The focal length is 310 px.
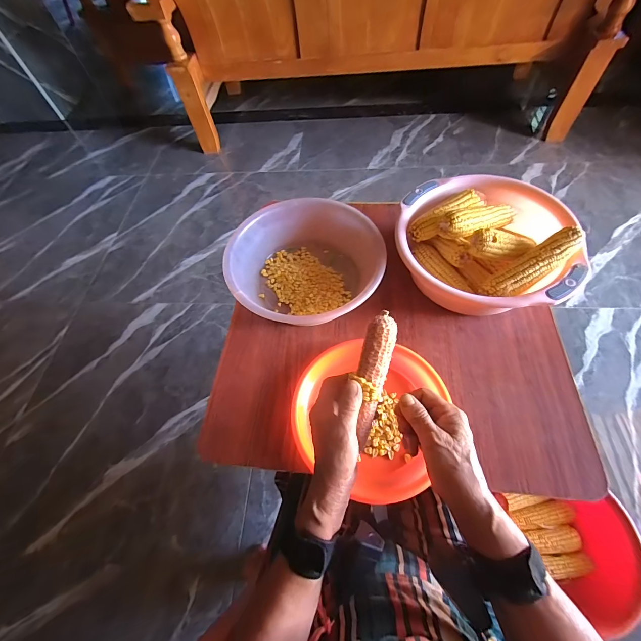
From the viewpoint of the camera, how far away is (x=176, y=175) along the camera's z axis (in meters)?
1.496

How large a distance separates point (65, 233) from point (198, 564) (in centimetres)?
136.6

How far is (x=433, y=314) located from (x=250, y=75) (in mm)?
1521

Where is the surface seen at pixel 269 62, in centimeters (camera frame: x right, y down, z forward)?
(-22.9, -116.3, 139.9)

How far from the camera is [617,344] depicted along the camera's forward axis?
1.062m

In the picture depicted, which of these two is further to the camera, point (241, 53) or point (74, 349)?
point (241, 53)

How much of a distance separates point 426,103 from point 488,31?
1.516 feet

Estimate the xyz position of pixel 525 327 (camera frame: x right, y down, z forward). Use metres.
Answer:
(0.361, 0.013, 0.545)

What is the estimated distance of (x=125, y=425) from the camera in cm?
91.1

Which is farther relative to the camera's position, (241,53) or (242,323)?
(241,53)

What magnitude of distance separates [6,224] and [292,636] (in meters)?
1.964

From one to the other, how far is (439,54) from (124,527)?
2.081 m

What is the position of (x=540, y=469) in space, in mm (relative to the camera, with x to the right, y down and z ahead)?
(309, 209, 436)

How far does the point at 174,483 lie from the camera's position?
33.29 inches

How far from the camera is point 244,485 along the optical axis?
2.789 feet

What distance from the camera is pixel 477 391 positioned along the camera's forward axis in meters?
0.498

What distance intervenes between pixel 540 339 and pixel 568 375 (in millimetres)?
71

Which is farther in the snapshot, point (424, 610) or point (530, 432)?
point (530, 432)

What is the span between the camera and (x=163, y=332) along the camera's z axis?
1.083 metres

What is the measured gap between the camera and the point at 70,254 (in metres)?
1.261

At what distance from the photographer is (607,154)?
5.198 ft

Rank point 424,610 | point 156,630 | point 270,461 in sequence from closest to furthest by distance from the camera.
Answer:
point 424,610 < point 270,461 < point 156,630

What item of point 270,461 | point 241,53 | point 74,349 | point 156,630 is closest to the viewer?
point 270,461
